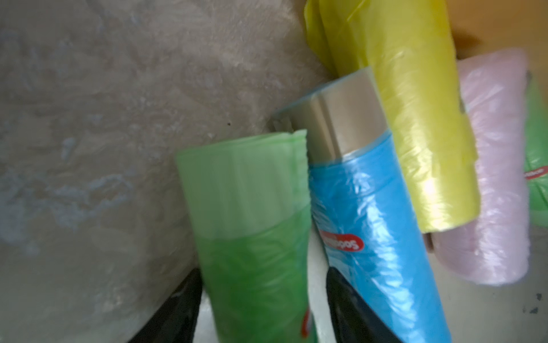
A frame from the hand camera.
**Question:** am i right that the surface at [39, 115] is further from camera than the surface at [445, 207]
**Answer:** no

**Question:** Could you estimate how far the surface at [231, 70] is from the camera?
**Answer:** 93 mm

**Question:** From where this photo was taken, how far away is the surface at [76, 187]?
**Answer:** 75 mm

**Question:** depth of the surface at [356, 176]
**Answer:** 73 mm

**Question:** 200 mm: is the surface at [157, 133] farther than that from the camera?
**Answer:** no

